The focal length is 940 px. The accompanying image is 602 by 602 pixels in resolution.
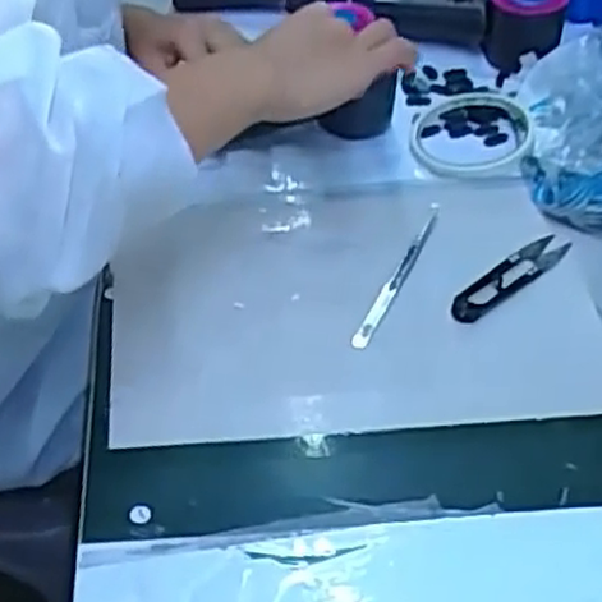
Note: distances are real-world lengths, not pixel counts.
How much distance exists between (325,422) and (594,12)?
1.590ft

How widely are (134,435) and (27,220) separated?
0.485 feet

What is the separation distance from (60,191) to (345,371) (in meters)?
0.21

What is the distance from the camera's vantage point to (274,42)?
577mm

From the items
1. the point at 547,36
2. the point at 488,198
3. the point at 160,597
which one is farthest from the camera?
the point at 547,36

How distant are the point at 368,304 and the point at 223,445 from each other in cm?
13.8

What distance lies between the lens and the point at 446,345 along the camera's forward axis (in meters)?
0.57

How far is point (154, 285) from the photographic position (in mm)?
600

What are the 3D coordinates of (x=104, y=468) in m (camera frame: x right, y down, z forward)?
(-0.106, 0.090, 0.492)

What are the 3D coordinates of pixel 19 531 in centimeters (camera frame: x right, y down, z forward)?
(-25.2, 20.6, 81.1)

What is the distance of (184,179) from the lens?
496 mm

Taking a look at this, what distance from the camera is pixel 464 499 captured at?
1.584ft

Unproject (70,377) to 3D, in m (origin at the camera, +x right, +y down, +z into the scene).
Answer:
(-0.176, 0.058, 0.702)

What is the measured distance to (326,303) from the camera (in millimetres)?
594

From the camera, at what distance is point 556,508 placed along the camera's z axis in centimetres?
48.4

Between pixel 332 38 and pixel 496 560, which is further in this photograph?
pixel 332 38

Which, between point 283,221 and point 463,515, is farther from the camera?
point 283,221

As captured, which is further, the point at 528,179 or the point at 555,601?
the point at 528,179

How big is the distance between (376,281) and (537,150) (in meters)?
0.17

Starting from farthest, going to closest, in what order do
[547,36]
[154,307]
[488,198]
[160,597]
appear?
[547,36]
[488,198]
[154,307]
[160,597]

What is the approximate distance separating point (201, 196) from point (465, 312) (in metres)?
0.21

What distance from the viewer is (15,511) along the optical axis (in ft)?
2.63

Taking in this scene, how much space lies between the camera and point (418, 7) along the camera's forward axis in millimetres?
840
